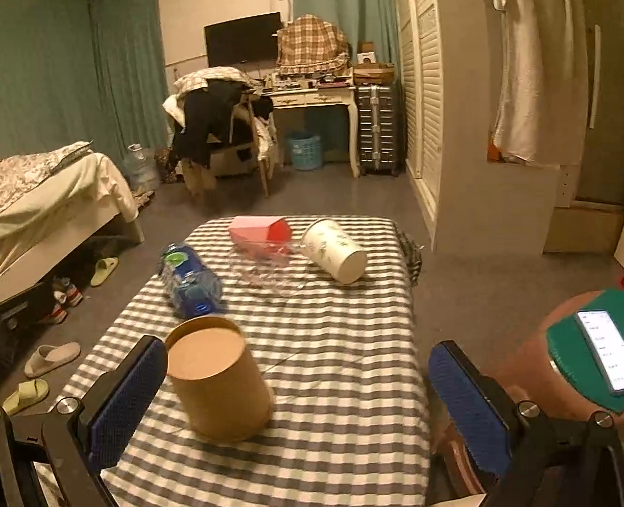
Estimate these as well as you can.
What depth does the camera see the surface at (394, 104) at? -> 207.6 centimetres.
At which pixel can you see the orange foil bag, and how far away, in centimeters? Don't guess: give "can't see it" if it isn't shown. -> can't see it
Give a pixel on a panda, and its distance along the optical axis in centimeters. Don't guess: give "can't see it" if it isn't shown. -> can't see it
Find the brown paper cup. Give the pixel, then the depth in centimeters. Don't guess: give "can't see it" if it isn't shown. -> (218, 386), 20.8 centimetres
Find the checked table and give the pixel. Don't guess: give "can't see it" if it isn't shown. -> (351, 365)
